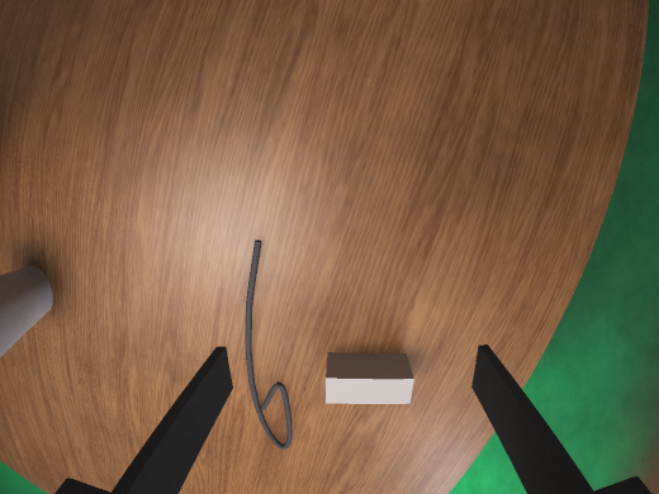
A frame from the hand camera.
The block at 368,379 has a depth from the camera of 0.28 m.
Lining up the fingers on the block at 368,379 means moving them 0.01 m to the right and 0.08 m down.
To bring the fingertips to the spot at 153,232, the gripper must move 0.18 m to the left, 0.04 m up and 0.15 m forward.
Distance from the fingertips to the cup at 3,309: 0.33 m.
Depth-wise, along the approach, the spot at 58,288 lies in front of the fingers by 0.15 m.
